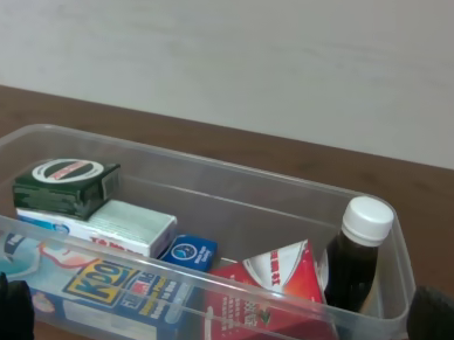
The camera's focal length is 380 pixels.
Which way, left or right, should the red box located at (272, 306) be dragged across the image to reach the white box located at (124, 224)?
A) right
B) left
B)
With the red box located at (272, 306) as the fixed target, is the green box located at (66, 184) moved down or up in the image?
A) up
B) down
B)
If the red box located at (272, 306) stays put, does the white box located at (124, 224) need a nudge closer to the camera or farther from the camera to meet it?
A) farther
B) closer
B)
Toward the green box located at (66, 184): must the red box located at (272, 306) shift left or right in the frame?
A) right
B) left
B)
With respect to the picture, does the red box located at (272, 306) head down or up to reach the white box located at (124, 224)?
A) down
B) up
B)
Which direction must the blue box located at (108, 297) be moved, horizontally, to be centred in the photograph?
A) left
B) right
B)
